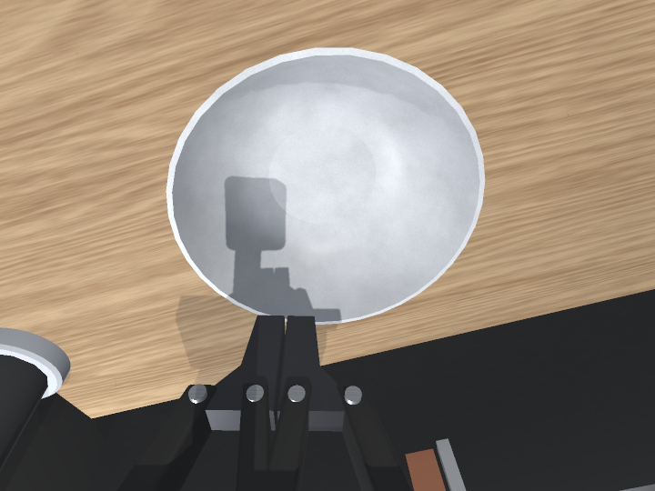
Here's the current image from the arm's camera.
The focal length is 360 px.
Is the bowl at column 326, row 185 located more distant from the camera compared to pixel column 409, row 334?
no
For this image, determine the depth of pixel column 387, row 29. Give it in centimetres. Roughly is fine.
21 cm
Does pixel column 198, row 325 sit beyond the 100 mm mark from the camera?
yes
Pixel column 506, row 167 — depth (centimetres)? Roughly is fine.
27 cm
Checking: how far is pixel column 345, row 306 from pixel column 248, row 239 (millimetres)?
88 mm
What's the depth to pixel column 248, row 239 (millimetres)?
263 mm
